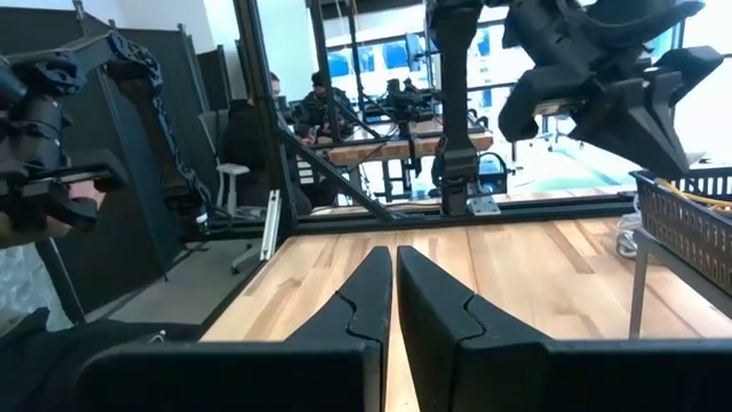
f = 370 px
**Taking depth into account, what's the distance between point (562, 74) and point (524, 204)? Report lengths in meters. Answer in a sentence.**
The actual distance between point (562, 74) and point (524, 204) is close to 0.547 m.

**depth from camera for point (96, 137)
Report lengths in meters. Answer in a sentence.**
The distance from the camera to point (96, 137) is 2.200 m.

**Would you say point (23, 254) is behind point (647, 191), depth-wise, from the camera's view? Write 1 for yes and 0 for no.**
1

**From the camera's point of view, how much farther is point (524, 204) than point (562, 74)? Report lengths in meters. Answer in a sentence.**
Taking point (562, 74) as the reference, point (524, 204) is farther away by 0.504 m.

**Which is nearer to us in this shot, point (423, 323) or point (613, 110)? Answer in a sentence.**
Between point (423, 323) and point (613, 110), the one more in the foreground is point (423, 323).

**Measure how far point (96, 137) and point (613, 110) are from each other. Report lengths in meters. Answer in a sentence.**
The straight-line distance between point (96, 137) and point (613, 110) is 2.640 m.

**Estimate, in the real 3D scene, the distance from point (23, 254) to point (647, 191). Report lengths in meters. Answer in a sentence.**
The direct distance between point (23, 254) and point (647, 191) works out to 2.447 m.

